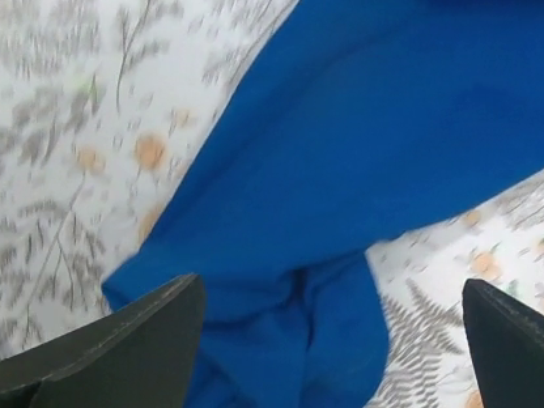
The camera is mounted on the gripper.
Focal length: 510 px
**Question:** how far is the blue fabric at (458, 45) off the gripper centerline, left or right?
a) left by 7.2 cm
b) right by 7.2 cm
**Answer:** b

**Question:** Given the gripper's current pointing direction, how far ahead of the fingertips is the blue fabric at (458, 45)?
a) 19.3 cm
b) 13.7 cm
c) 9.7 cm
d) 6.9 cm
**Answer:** a

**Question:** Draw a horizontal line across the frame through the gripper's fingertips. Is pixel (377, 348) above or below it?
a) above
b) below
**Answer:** b

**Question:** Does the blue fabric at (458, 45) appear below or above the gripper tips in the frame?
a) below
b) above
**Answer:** b

